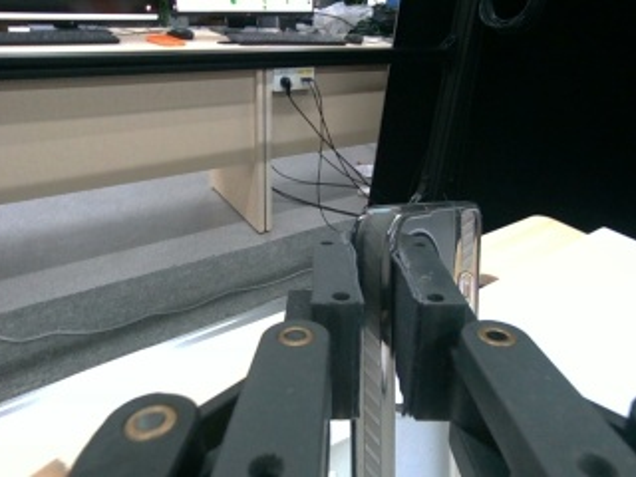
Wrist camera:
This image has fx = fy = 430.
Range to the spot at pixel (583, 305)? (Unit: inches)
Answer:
Approximately 18.1 in.
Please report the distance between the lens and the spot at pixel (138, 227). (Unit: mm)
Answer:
The spot at pixel (138, 227) sits about 1883 mm away.
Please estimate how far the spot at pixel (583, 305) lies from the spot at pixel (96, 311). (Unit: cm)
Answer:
That's roughly 140.9 cm.
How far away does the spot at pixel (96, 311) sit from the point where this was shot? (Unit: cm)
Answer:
142.7 cm.
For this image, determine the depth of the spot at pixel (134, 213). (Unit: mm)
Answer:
It's 1985 mm away.
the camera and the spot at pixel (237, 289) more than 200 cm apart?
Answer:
No.
